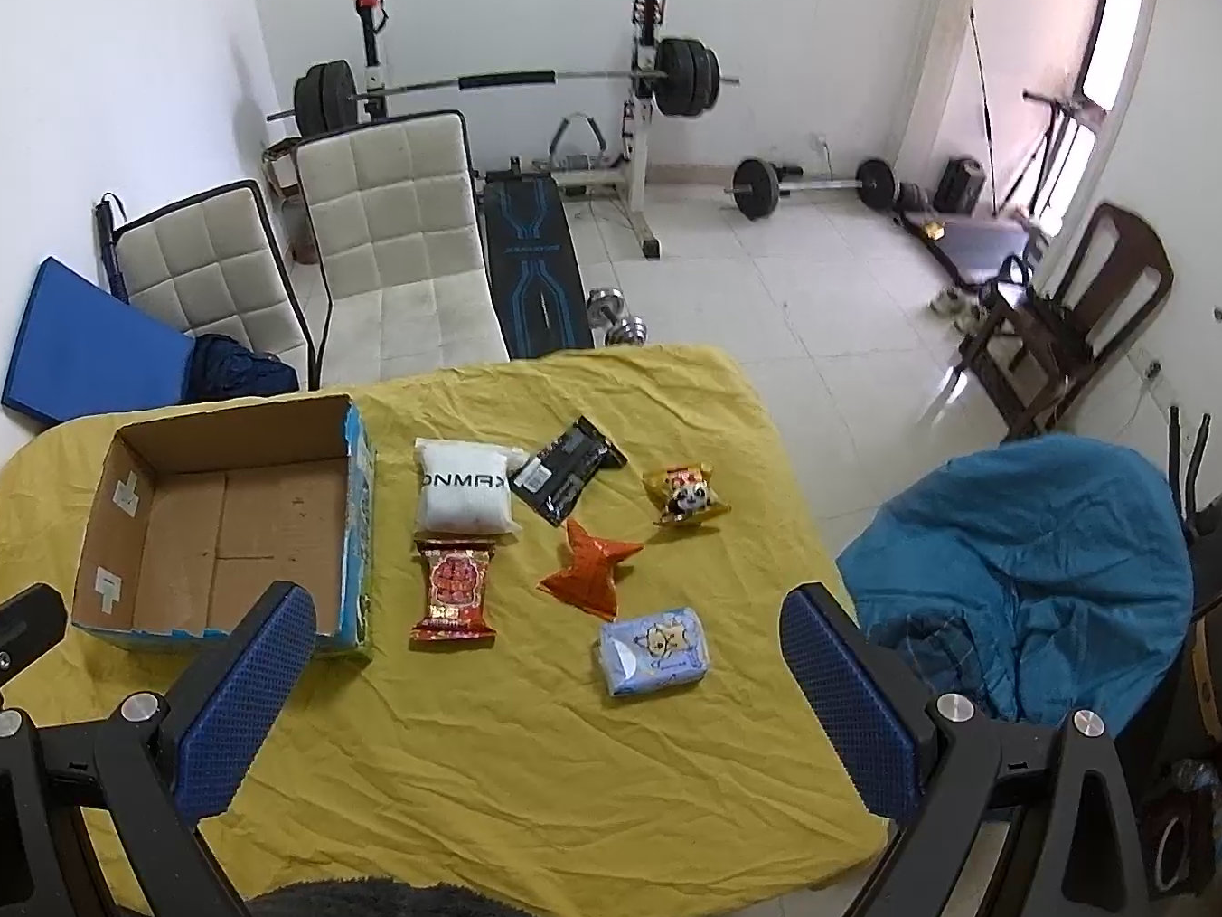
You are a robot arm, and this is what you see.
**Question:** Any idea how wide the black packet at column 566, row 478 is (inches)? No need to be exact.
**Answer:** Approx. 3 in.

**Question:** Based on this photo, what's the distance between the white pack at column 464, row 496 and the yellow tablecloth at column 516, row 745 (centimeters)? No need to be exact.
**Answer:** Approx. 26 cm.

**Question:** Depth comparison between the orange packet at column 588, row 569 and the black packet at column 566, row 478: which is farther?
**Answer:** The black packet.

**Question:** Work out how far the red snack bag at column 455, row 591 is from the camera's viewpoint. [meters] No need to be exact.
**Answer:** Approx. 0.54 m.

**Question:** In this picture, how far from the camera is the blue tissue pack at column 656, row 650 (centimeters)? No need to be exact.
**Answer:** Approx. 49 cm.

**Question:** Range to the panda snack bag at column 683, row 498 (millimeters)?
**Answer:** Approx. 570 mm.

